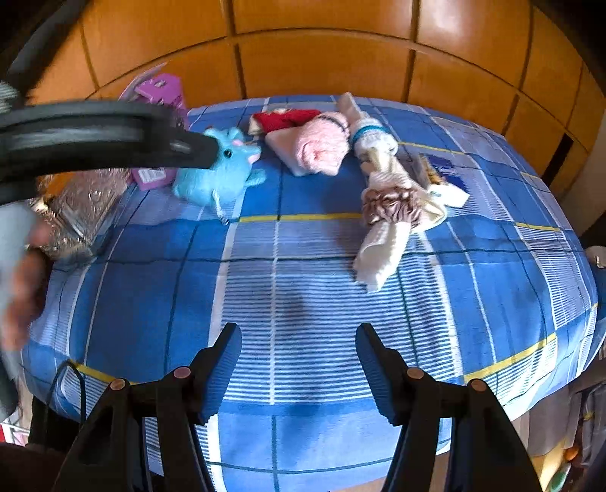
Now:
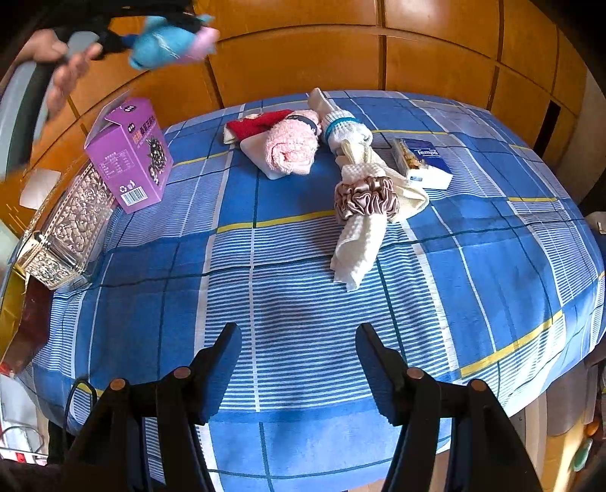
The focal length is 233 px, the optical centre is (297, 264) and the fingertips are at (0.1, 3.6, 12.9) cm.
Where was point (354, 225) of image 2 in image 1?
[381, 230]
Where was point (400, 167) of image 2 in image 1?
[420, 181]
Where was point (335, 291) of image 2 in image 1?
[357, 292]
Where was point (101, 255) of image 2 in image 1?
[110, 229]
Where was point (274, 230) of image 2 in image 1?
[298, 226]
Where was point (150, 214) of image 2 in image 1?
[166, 194]
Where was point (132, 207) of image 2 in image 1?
[148, 184]
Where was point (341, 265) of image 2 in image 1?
[365, 267]
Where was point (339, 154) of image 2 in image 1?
[365, 161]
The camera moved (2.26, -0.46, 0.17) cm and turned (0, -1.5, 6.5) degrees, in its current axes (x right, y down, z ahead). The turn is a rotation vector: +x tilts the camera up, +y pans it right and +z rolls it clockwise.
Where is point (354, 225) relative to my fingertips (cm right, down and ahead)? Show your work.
In image 1: (381, 230)
Lens distortion: too large to triangulate
Estimated depth ~ 16.2 cm
Right of the camera ~ 4.1 cm
Down from the camera ~ -2.8 cm
Offset = (right, down, depth) - fingertips = (4.1, -2.8, 16.2) - (0.1, 3.6, 12.9) = (4.0, -6.4, 3.3) cm
Between the fingers? no
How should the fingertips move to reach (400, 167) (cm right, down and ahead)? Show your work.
In image 1: (420, 181)
Lens distortion: too large to triangulate
Estimated depth ~ 22.2 cm
Right of the camera ~ 11.3 cm
Down from the camera ~ -10.6 cm
Offset = (right, down, depth) - fingertips = (11.3, -10.6, 22.2) - (0.1, 3.6, 12.9) = (11.2, -14.2, 9.3) cm
Between the fingers? no
